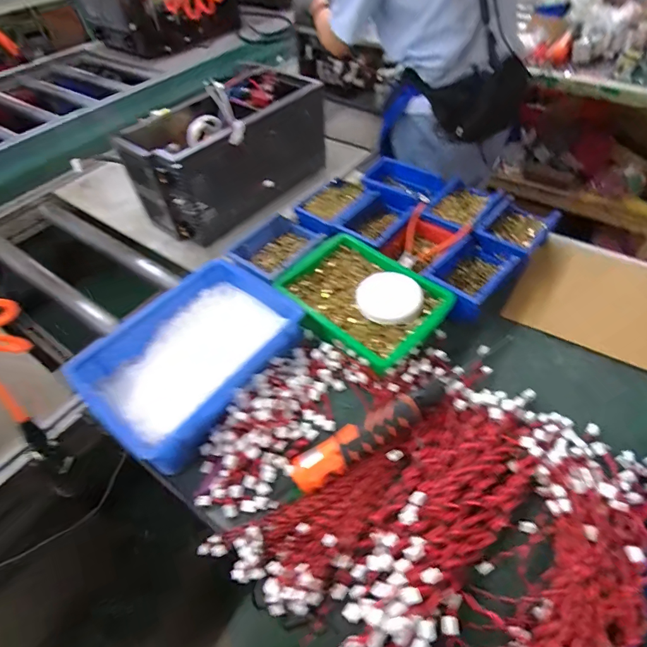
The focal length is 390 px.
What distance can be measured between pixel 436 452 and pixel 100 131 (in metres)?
1.222

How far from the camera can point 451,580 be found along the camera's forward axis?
417 millimetres

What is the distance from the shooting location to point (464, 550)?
43.4 centimetres

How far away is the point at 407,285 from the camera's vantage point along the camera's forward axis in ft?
2.014

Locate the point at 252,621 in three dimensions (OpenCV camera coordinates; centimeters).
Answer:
(-18.3, 76.6, 101.2)

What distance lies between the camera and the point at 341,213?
2.537ft

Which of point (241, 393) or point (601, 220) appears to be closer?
point (241, 393)

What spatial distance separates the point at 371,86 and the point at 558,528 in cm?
130.0

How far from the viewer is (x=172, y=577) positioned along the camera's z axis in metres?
1.156

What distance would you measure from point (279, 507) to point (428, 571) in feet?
0.616

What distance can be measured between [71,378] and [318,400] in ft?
1.138

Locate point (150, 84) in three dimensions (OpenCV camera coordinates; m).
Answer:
(-0.630, -0.867, 1.430)

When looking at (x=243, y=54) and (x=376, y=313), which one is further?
(x=243, y=54)

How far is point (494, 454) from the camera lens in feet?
1.633

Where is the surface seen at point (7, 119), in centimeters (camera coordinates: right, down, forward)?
(-106.1, -68.4, 132.0)

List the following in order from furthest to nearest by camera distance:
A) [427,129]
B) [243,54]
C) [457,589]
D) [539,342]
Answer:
[243,54] > [427,129] > [539,342] > [457,589]

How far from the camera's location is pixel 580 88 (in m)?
1.309

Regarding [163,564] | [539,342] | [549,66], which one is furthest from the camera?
[549,66]

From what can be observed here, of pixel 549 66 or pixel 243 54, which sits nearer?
pixel 549 66

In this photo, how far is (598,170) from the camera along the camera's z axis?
1551 mm

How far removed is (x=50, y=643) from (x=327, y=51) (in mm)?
1759

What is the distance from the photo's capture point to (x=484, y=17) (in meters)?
0.823

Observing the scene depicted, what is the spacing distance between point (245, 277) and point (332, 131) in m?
0.742
